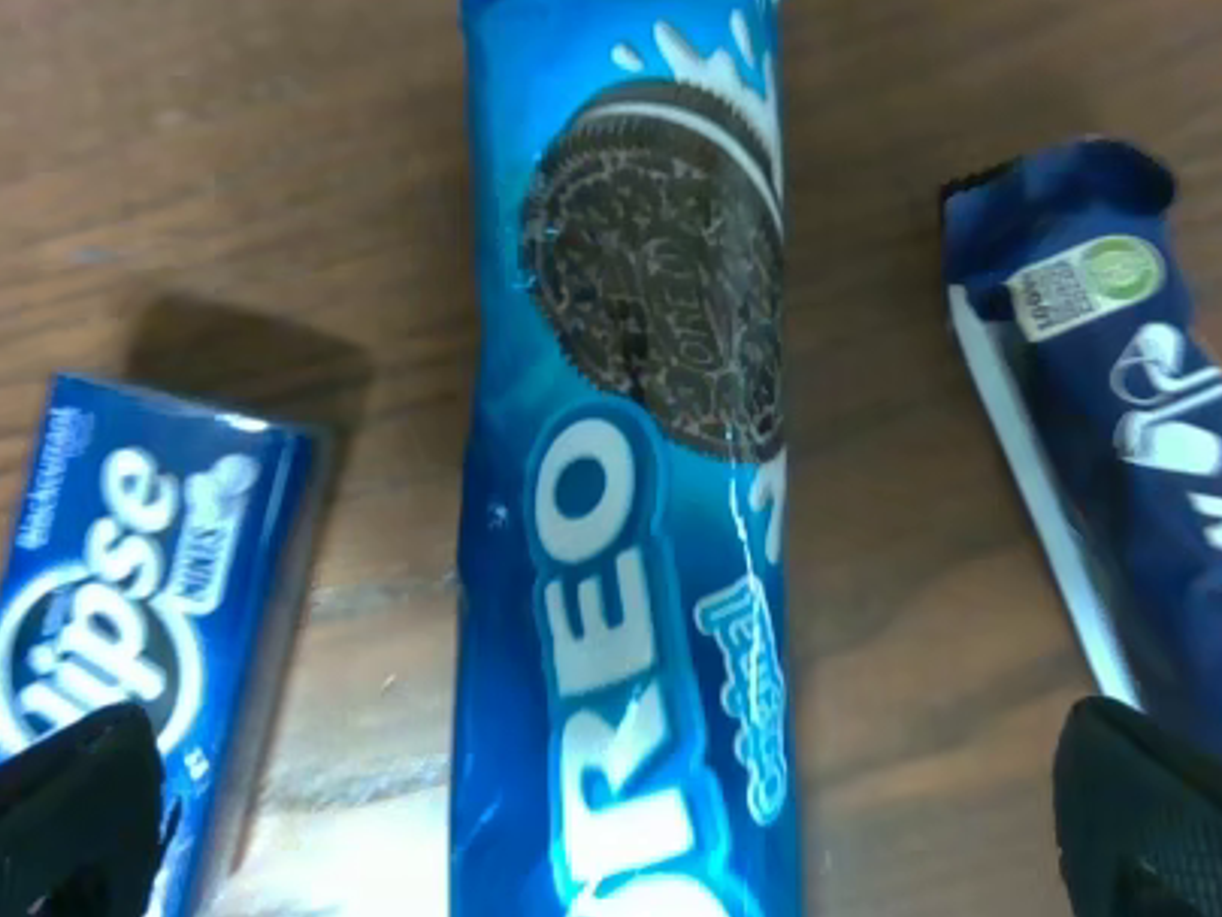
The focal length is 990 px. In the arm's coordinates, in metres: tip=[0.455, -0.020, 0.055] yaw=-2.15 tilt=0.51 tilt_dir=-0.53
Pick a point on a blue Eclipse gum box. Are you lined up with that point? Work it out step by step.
Blue Eclipse gum box: pixel (161, 537)
Going straight down, the gripper lands at: (596, 743)
Gap right in the image ≈ -0.062 m
Gap up in the image ≈ 0.022 m
Image right, in the arm's axes = (cos(yaw), sin(yaw)) = (cos(-2.15), sin(-2.15)) = (-0.547, -0.837)
Image up, in the arm's axes = (-sin(yaw), cos(yaw)) = (0.837, -0.547)
Move = gap right * image right + gap up * image up = -0.062 * (-0.547, -0.837) + 0.022 * (0.837, -0.547) = (0.052, 0.040) m
New position = tip + move = (0.455, -0.020) + (0.052, 0.040) = (0.507, 0.020) m
Length of the move = sqrt(0.052^2 + 0.040^2) = 0.066 m
Lined up (within 0.02 m)? 0.066 >= 0.02, so no
